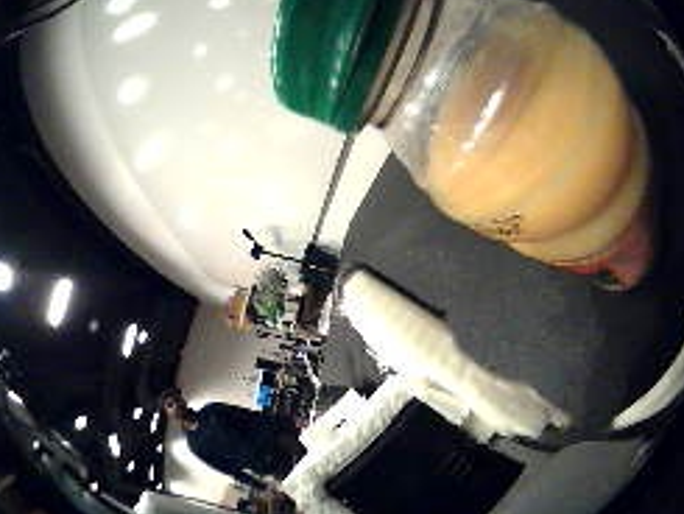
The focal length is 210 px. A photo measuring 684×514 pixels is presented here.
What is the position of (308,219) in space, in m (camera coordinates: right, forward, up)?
(-0.178, 1.109, 0.197)

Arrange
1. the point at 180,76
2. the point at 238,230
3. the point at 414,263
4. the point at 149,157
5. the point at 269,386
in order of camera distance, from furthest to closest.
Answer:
1. the point at 269,386
2. the point at 238,230
3. the point at 149,157
4. the point at 180,76
5. the point at 414,263

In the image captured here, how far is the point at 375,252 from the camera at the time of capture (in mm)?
562

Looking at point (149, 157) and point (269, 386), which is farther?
point (269, 386)

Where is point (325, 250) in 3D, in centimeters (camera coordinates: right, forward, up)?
(-10.8, 137.6, 4.3)

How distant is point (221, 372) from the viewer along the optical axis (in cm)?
502.1

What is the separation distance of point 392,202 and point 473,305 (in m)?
0.376

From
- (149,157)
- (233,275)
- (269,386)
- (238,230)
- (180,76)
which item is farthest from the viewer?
(269,386)

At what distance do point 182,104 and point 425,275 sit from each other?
98.2 centimetres

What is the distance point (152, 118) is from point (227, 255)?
1379 mm

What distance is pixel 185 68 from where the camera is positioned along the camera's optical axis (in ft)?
1.388

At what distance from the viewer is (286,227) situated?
1229 mm

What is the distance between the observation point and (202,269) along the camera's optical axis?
251.4cm

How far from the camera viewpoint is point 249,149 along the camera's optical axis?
742 millimetres

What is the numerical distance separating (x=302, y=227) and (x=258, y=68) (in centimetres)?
84.2

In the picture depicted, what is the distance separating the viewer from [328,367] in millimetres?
705

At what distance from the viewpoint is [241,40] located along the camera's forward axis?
0.362 metres

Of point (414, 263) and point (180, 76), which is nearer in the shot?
point (414, 263)

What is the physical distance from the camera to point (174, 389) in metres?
4.409

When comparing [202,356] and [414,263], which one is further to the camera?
[202,356]

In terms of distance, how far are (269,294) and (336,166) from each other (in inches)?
46.18

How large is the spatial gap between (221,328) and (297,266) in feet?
17.891

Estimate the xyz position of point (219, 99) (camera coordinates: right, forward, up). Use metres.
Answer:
(-0.430, 0.543, 0.534)
